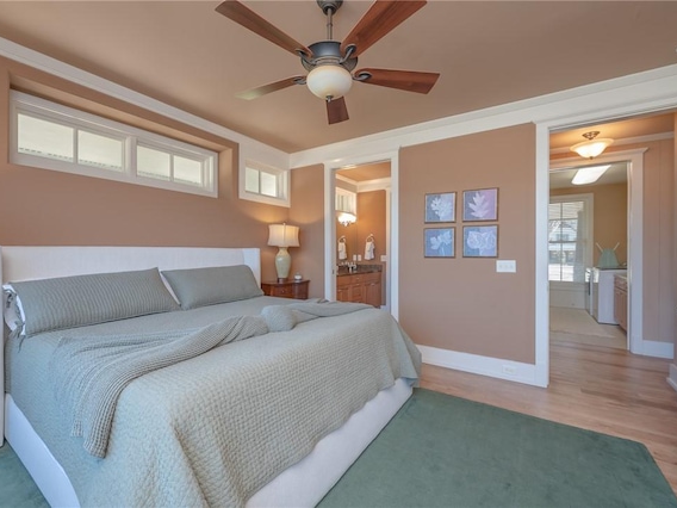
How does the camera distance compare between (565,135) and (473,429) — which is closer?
(473,429)

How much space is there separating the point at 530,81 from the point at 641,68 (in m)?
0.75

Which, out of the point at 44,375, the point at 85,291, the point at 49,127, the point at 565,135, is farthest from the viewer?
the point at 565,135

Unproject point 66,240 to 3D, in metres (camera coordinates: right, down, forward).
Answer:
(-2.12, -0.11, 2.45)

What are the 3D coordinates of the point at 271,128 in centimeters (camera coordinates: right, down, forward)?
(-76, -142, 361)

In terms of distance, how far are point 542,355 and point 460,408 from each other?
1086 millimetres

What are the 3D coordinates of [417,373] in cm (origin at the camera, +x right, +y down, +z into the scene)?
(62, 94, 256)

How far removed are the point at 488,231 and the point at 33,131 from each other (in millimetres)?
4033

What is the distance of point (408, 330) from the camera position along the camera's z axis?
3.72 m

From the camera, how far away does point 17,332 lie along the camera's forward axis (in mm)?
1890

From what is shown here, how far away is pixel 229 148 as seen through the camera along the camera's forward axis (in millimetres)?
3722

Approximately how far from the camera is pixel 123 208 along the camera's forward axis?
2814mm

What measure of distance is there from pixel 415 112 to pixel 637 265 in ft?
10.5

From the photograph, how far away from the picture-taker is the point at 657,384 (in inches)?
119

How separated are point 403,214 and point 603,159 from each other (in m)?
2.63

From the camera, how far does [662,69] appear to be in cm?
253

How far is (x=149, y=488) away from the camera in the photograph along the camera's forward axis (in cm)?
95

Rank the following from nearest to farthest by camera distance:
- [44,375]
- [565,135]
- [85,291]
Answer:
[44,375] → [85,291] → [565,135]

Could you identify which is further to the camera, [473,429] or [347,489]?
[473,429]

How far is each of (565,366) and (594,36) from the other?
9.87 ft

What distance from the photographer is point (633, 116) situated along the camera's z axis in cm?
273

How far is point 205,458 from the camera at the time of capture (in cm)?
103

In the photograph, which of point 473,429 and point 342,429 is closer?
point 342,429
